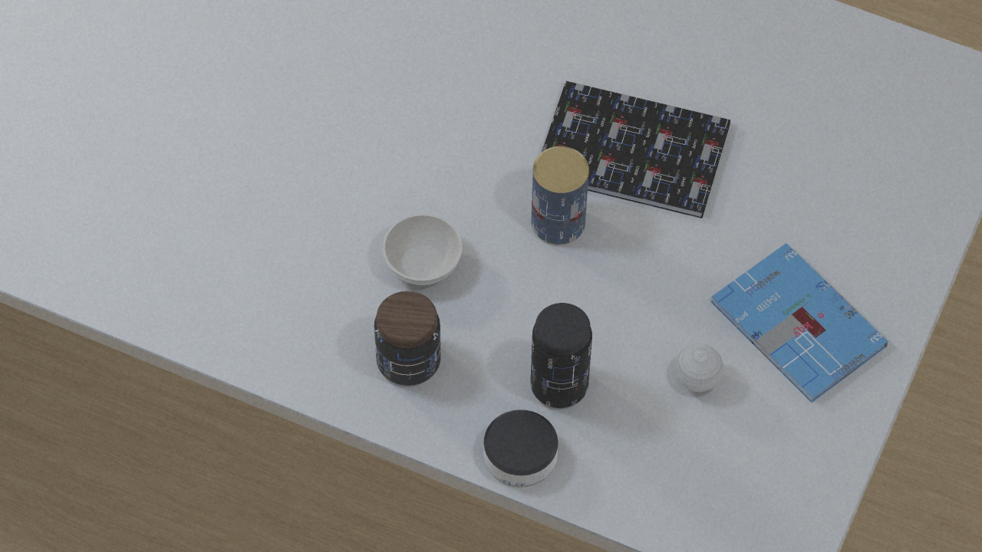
depth reading for the book @ (799, 322): 308 cm
the can @ (520, 448) distance from lens: 296 cm
est. distance the can @ (520, 448) to the book @ (799, 322): 38 cm
depth at the surface at (12, 304): 312 cm
spatial distance the surface at (689, 210) to the surface at (417, 370): 41 cm
3D dist the surface at (736, 326) to the surface at (868, 117): 36 cm
the surface at (417, 370) z-depth: 301 cm
